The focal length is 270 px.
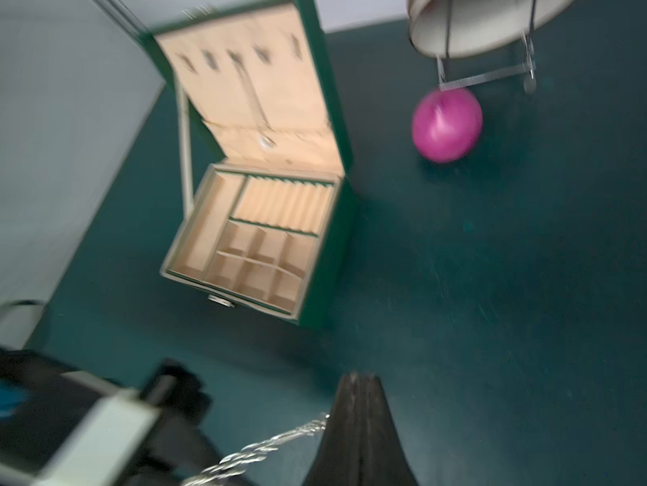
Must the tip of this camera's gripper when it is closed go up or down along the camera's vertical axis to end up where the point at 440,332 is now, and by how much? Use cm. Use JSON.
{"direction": "down", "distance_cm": 4.4}

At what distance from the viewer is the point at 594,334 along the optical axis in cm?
23.6

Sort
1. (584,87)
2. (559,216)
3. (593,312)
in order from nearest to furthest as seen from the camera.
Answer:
1. (593,312)
2. (559,216)
3. (584,87)

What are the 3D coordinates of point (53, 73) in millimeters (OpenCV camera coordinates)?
(-554, -328, 622)

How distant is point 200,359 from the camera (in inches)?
16.04

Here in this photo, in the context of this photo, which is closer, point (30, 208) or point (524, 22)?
point (524, 22)

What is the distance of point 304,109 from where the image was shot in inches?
12.79

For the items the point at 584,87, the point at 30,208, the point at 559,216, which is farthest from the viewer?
the point at 30,208

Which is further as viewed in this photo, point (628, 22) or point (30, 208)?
point (30, 208)

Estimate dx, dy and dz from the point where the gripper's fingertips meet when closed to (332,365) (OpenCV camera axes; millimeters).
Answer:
(2, 87, 232)

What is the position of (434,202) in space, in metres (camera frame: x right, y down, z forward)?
(0.149, -0.051, 0.348)

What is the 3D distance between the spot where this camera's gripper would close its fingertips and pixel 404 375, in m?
0.228

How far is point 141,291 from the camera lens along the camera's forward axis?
0.507 m

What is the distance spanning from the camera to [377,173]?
0.400m

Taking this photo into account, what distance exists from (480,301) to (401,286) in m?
0.089

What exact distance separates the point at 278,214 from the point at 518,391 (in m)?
0.323

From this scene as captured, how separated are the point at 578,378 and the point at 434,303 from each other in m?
0.140

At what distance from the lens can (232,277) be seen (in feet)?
1.212

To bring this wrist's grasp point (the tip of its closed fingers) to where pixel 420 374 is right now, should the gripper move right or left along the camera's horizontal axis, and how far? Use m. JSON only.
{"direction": "right", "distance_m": 0.095}

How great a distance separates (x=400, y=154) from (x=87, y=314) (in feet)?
1.987

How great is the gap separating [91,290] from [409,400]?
0.595 m

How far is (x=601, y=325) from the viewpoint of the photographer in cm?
23.6

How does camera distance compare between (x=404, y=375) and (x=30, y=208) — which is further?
(x=30, y=208)

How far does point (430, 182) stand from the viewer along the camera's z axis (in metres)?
0.360

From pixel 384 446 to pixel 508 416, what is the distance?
266 millimetres

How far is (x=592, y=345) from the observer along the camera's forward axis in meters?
0.234

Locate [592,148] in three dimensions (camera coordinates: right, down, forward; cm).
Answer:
(32.3, -10.5, 29.2)
